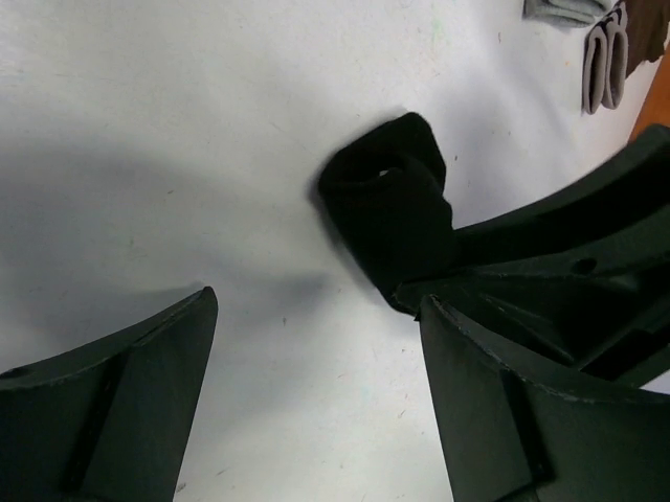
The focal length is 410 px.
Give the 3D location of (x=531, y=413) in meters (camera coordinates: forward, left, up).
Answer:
(0.066, -0.032, -0.026)

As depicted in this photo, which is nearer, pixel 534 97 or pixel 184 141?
pixel 184 141

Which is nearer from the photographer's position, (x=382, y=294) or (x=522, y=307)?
(x=522, y=307)

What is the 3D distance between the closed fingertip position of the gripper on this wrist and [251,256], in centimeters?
3.8

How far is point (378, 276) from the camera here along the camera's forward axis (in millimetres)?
189

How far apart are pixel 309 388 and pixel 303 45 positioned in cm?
16.3

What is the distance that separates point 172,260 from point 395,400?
19.3 centimetres

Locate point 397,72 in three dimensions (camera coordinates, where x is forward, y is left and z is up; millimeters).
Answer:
(194, -30, 86)

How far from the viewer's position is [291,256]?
0.183 meters

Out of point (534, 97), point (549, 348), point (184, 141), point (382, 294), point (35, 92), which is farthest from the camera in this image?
point (534, 97)

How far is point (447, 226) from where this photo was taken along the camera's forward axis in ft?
0.586

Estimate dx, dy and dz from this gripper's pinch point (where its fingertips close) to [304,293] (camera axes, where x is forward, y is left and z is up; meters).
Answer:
(0.045, 0.008, -0.001)

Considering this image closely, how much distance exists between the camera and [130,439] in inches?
3.48

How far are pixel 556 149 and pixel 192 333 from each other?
0.337m

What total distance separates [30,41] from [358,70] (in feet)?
0.388

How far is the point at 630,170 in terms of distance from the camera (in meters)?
0.159

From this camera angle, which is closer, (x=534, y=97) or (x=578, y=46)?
(x=534, y=97)

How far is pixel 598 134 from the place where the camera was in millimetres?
401

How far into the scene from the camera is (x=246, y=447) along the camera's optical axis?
0.647 ft

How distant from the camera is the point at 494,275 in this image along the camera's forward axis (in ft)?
0.551

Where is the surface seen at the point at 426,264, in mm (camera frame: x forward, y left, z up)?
(181, -41, -5)

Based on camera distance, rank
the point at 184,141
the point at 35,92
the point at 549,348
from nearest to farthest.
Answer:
the point at 35,92 < the point at 184,141 < the point at 549,348

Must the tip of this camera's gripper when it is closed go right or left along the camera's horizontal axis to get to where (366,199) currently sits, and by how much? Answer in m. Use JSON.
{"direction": "right", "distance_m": 0.019}

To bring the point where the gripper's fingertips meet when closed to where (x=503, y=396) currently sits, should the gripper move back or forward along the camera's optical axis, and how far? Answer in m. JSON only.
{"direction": "back", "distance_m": 0.073}

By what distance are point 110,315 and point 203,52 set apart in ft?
0.305

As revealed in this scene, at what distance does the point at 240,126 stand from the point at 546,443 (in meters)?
0.134

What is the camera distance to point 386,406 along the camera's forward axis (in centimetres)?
27.5
